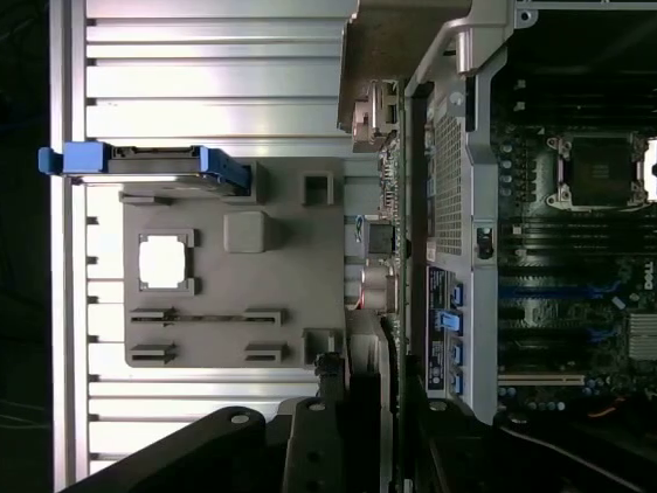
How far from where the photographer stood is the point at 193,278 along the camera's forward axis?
460mm

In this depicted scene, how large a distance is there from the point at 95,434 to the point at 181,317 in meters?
0.159

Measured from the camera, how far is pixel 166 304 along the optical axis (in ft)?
1.511

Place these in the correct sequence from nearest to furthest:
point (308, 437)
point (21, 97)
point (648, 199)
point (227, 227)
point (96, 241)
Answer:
point (308, 437)
point (227, 227)
point (648, 199)
point (96, 241)
point (21, 97)

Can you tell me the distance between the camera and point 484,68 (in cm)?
29.9

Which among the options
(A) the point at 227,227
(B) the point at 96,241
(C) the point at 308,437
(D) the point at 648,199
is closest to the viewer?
(C) the point at 308,437

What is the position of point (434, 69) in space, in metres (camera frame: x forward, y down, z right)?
(0.372, -0.146, 0.087)

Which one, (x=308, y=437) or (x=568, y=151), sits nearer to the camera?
(x=308, y=437)

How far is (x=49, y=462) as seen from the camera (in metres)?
1.356

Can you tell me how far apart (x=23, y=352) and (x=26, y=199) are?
443 mm

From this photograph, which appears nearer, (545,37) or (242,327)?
(545,37)

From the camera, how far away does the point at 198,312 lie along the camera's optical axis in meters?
0.461

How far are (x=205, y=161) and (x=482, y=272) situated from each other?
19.1 centimetres

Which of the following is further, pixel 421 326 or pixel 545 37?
pixel 421 326

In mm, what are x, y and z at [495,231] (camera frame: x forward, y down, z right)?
(289, -9, 106)

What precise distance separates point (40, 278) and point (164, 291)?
1.109 meters

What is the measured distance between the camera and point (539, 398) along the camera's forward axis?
17.23 inches

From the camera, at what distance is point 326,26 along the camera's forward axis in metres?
0.453

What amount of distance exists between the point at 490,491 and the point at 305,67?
0.443m

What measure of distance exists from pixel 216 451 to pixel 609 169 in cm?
46.0

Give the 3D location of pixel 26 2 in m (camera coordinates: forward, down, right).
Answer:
(1.313, -0.695, -0.861)

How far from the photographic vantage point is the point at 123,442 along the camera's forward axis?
47.8 cm

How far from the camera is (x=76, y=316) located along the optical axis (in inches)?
18.66
